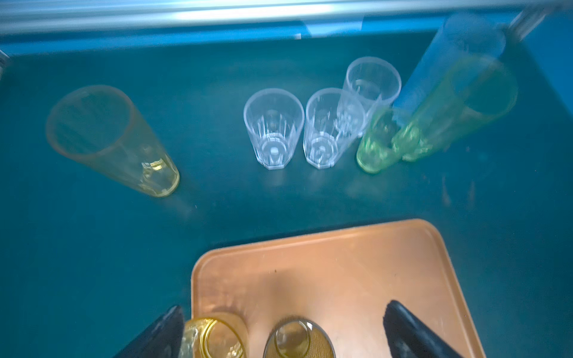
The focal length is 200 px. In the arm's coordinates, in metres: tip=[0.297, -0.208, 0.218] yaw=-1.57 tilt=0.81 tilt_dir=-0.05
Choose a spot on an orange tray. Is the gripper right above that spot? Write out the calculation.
Orange tray: at (331, 277)
Going straight down, the gripper lands at: (273, 288)
Offset right in the image ≈ 0.084 m
Offset up in the image ≈ 0.011 m
Image right, in the arm's axes = (cos(yaw), sin(yaw)) = (cos(-1.57), sin(-1.57)) = (0.001, -1.000)
Image up, in the arm's axes = (-sin(yaw), cos(yaw)) = (1.000, 0.001)
Move = offset right × image right + offset up × image up = 0.084 × (0.001, -1.000) + 0.011 × (1.000, 0.001) = (0.011, -0.084) m
Goal = tip + move = (0.297, -0.208) + (0.011, -0.084) = (0.308, -0.292) m
Distance to move = √(0.011² + (-0.084)²) = 0.085 m
Lined up (within 0.02 m)? 0.085 ≥ 0.02, so no
